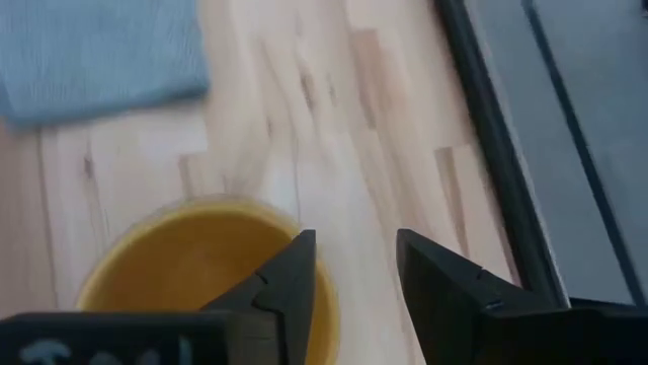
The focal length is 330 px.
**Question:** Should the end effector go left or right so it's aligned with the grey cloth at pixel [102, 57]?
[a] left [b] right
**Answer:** [a]

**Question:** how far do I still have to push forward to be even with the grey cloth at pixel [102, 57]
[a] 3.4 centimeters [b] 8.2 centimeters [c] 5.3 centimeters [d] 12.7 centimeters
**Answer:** [d]

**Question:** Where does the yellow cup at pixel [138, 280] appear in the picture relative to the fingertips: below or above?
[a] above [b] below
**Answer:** [b]

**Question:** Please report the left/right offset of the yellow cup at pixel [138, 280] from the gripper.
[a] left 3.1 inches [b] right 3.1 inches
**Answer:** [a]

